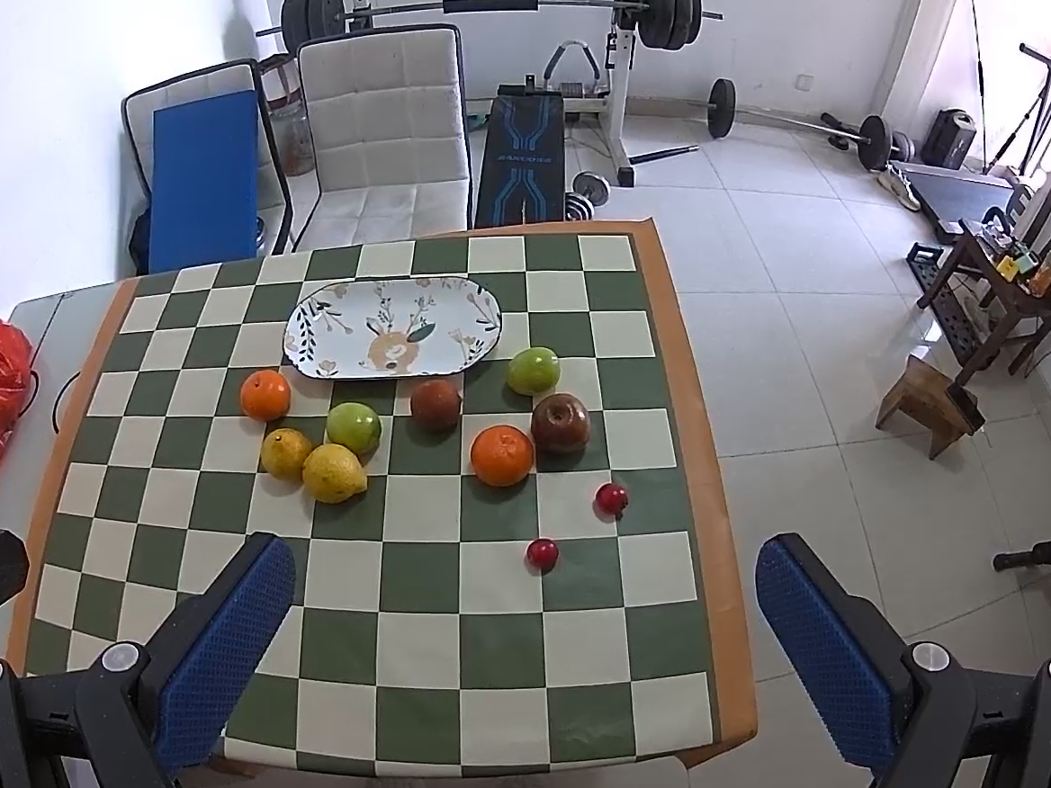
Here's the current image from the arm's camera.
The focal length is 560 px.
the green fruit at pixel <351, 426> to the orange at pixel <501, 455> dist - 6.3 inches.
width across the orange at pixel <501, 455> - 2.5 inches.
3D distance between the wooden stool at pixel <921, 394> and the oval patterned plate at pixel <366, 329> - 56.8 inches.
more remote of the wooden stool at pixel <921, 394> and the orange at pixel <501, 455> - The wooden stool.
